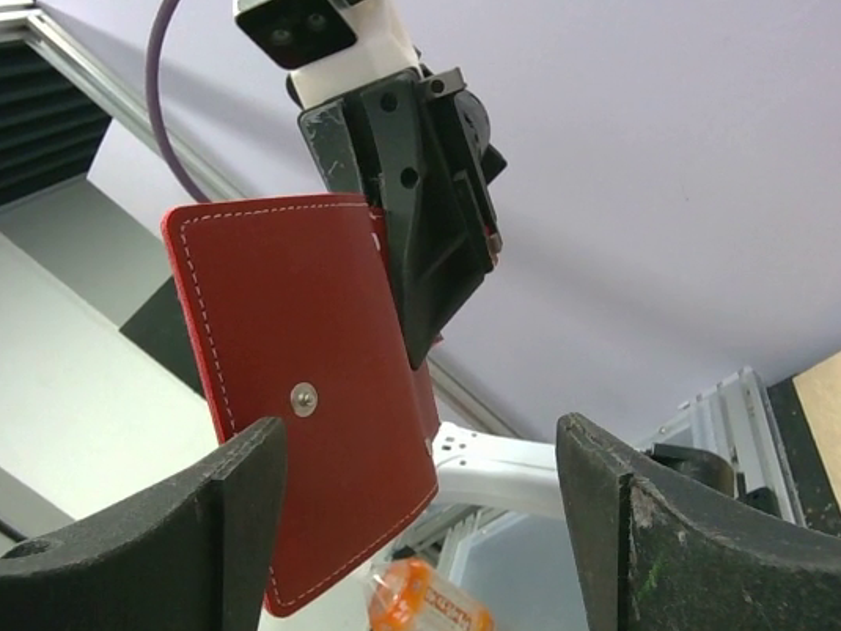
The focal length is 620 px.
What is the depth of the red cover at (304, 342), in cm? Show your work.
Real size ≈ 10.5 cm
Opposite edges: (263, 200), (366, 557)
Apparent size = √((366 - 263)² + (557 - 200)²) = 372 px
Distance from the camera = focal length · real size / apparent size = 620 · 10.5 / 372 = 17.5 cm
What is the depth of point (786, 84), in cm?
57.0
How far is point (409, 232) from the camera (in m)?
0.258
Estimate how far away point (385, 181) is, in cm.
26.7
